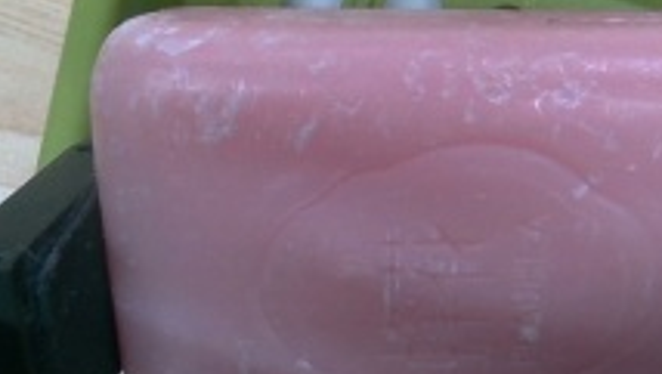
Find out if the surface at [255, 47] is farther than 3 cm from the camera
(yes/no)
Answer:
Yes
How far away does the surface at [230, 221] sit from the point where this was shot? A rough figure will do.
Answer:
6 cm
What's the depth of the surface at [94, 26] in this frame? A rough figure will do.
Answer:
9 cm
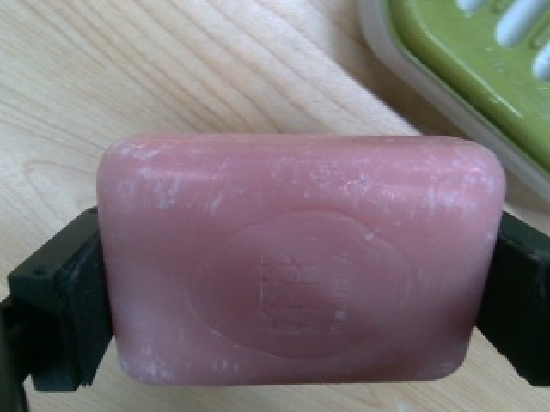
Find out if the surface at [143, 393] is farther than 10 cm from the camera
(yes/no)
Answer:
Yes
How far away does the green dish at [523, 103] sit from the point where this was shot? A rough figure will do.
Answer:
9 cm
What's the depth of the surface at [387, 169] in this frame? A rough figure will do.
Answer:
6 cm
